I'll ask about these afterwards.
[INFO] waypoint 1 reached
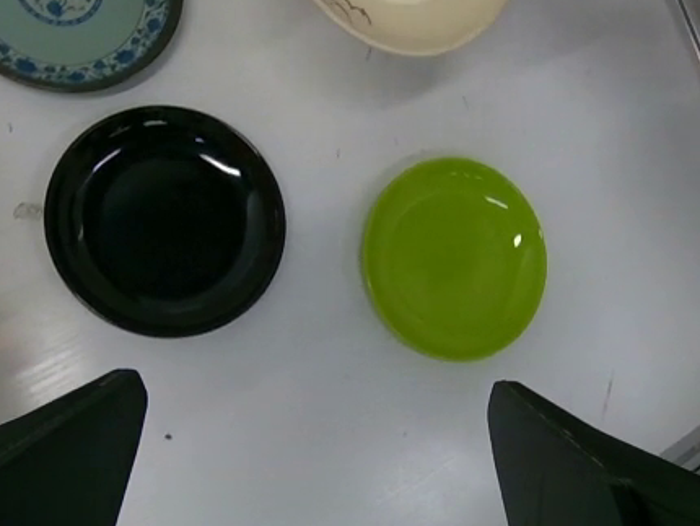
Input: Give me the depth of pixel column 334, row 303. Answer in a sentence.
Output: Pixel column 334, row 303 lies at roughly 45.8 cm from the camera.
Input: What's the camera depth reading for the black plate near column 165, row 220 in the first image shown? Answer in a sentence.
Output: The estimated depth of the black plate near column 165, row 220 in the first image shown from the camera is 41.9 cm.
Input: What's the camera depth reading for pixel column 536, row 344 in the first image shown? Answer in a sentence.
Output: As far as I can tell, pixel column 536, row 344 in the first image shown is 50.9 cm from the camera.
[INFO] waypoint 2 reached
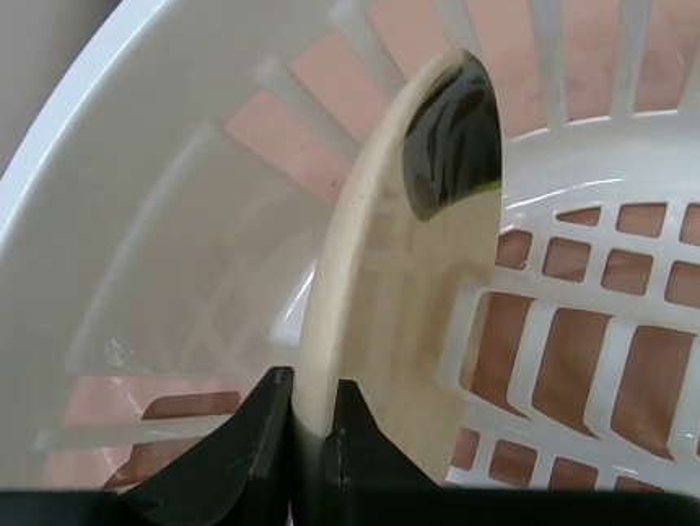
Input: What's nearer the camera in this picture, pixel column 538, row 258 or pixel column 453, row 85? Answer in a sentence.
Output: Weighing pixel column 538, row 258 against pixel column 453, row 85 for camera distance, the nearer is pixel column 453, row 85.
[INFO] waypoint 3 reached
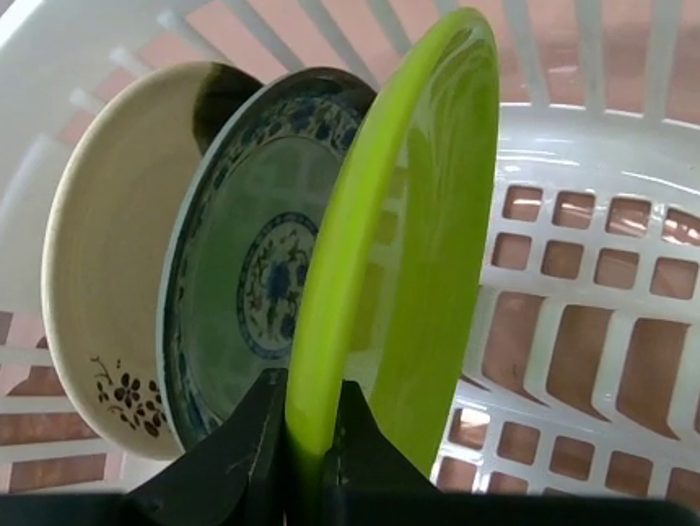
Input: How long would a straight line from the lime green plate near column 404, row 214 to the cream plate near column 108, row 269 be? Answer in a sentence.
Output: The cream plate near column 108, row 269 lies at a distance from the lime green plate near column 404, row 214 of about 10.1 cm.
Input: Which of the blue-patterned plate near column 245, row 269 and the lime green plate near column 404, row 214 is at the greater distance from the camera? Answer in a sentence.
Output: Measured from the camera, the farther of the blue-patterned plate near column 245, row 269 and the lime green plate near column 404, row 214 is the blue-patterned plate.
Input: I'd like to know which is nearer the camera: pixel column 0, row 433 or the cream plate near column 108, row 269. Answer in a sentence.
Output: Out of pixel column 0, row 433 and the cream plate near column 108, row 269, closest to the camera is the cream plate near column 108, row 269.
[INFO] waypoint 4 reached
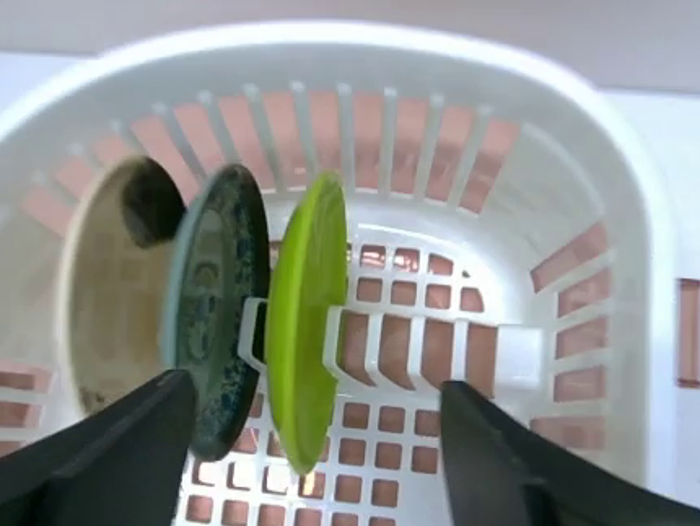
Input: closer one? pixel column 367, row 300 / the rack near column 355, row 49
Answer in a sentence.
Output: Between pixel column 367, row 300 and the rack near column 355, row 49, the one that comes first in depth is the rack near column 355, row 49.
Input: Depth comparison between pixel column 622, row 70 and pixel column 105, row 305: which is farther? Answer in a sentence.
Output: Looking at pixel column 622, row 70 and pixel column 105, row 305, the one further back is pixel column 622, row 70.
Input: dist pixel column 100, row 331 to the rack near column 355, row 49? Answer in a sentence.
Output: Pixel column 100, row 331 and the rack near column 355, row 49 sit about 17.1 cm from each other.
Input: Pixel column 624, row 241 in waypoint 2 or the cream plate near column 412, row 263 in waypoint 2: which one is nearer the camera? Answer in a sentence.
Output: Of pixel column 624, row 241 in waypoint 2 and the cream plate near column 412, row 263 in waypoint 2, the shallower in depth is the cream plate near column 412, row 263 in waypoint 2.
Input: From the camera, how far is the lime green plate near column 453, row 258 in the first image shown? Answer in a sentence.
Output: As far as I can tell, the lime green plate near column 453, row 258 in the first image shown is 48.6 cm from the camera.
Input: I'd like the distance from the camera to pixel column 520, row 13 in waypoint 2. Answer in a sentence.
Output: From where the picture was taken, pixel column 520, row 13 in waypoint 2 is about 16.7 cm away.
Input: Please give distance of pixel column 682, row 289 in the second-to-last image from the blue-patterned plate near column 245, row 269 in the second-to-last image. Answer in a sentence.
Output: In the real scene, pixel column 682, row 289 in the second-to-last image and the blue-patterned plate near column 245, row 269 in the second-to-last image are separated by 17.0 cm, point to point.
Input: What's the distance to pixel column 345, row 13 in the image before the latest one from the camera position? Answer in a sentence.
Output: Pixel column 345, row 13 in the image before the latest one lies at roughly 22.4 cm from the camera.
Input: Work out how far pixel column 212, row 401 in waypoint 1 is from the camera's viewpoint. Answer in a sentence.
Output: The distance between the lens and pixel column 212, row 401 in waypoint 1 is 42.2 cm.
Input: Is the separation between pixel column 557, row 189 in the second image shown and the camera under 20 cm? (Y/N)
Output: N
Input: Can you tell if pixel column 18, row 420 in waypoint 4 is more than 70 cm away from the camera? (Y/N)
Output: N
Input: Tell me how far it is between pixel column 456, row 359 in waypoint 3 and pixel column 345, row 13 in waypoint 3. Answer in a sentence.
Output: The distance of pixel column 456, row 359 in waypoint 3 from pixel column 345, row 13 in waypoint 3 is about 12.4 cm.
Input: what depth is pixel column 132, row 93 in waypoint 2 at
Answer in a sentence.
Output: The camera depth at pixel column 132, row 93 in waypoint 2 is 13.6 cm.
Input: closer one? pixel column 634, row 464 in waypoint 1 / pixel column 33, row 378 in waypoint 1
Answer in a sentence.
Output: Of pixel column 634, row 464 in waypoint 1 and pixel column 33, row 378 in waypoint 1, nearest the camera position is pixel column 634, row 464 in waypoint 1.
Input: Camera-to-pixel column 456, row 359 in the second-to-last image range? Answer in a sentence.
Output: The range from the camera to pixel column 456, row 359 in the second-to-last image is 22.3 cm.
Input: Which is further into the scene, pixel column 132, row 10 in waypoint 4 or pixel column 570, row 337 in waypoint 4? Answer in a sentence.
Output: Between pixel column 132, row 10 in waypoint 4 and pixel column 570, row 337 in waypoint 4, the greater distance from the camera belongs to pixel column 132, row 10 in waypoint 4.
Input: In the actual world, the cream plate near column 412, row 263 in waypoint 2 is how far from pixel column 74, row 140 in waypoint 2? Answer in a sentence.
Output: The segment joining the cream plate near column 412, row 263 in waypoint 2 and pixel column 74, row 140 in waypoint 2 has a length of 8.1 cm.
